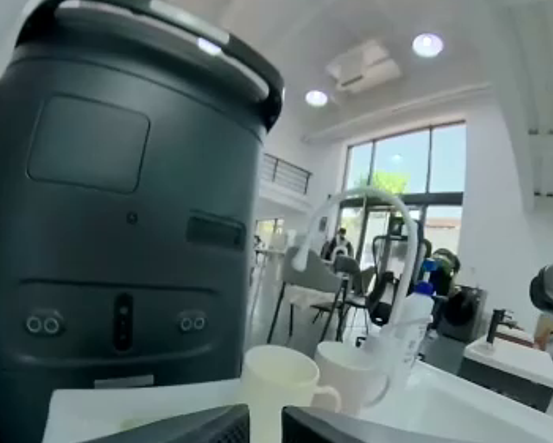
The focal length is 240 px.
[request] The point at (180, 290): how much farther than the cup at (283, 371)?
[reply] roughly 0.14 m
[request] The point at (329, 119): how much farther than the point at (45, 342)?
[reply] roughly 6.06 m
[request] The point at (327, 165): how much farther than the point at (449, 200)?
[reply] roughly 2.47 m
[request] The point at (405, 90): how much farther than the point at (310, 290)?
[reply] roughly 3.08 m
